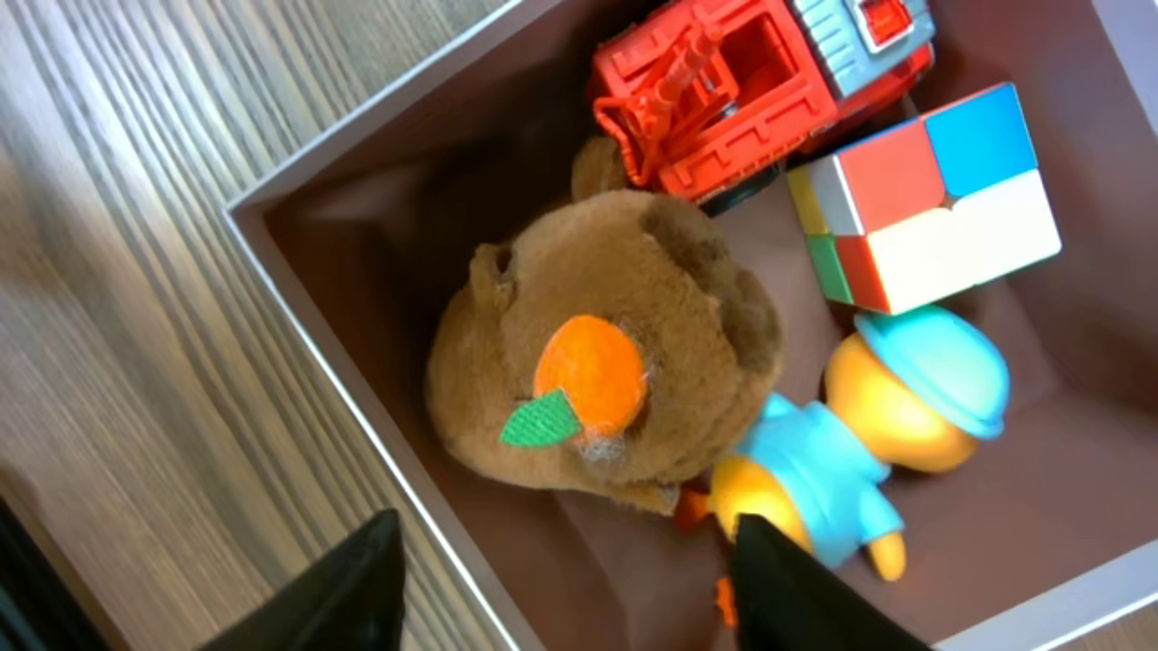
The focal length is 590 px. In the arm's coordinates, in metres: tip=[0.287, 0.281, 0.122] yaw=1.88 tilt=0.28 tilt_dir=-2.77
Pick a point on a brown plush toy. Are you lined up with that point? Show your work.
Brown plush toy: at (657, 387)
Spot straight below the gripper: (581, 365)
Error right in the image ≈ 0.017 m
Error up in the image ≈ 0.018 m (as if seen from straight overhead; perspective puts the point's pixel below the landing spot)
Image right, in the arm's axes = (cos(yaw), sin(yaw)) = (cos(1.88), sin(1.88)) = (-0.304, 0.953)
Image up, in the arm's axes = (-sin(yaw), cos(yaw)) = (-0.953, -0.304)
Move = error right × image right + error up × image up = 0.017 × (-0.304, 0.953) + 0.018 × (-0.953, -0.304) = (-0.022, 0.011) m
New position = tip + move = (0.287, 0.281) + (-0.022, 0.011) = (0.265, 0.292) m
Length of the move = √((-0.022)² + 0.011²) = 0.025 m
Lined up (within 0.02 m)? 0.025 ≥ 0.02, so no
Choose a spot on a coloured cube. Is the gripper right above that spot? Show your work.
Coloured cube: at (923, 205)
Spot straight below the gripper: (581, 365)
Error right in the image ≈ 0.095 m
Error up in the image ≈ 0.058 m
Image right, in the arm's axes = (cos(yaw), sin(yaw)) = (cos(1.88), sin(1.88)) = (-0.304, 0.953)
Image up, in the arm's axes = (-sin(yaw), cos(yaw)) = (-0.953, -0.304)
Move = error right × image right + error up × image up = 0.095 × (-0.304, 0.953) + 0.058 × (-0.953, -0.304) = (-0.084, 0.073) m
New position = tip + move = (0.287, 0.281) + (-0.084, 0.073) = (0.203, 0.354) m
Length of the move = √((-0.084)² + 0.073²) = 0.111 m
Lined up (within 0.02 m)? 0.111 ≥ 0.02, so no
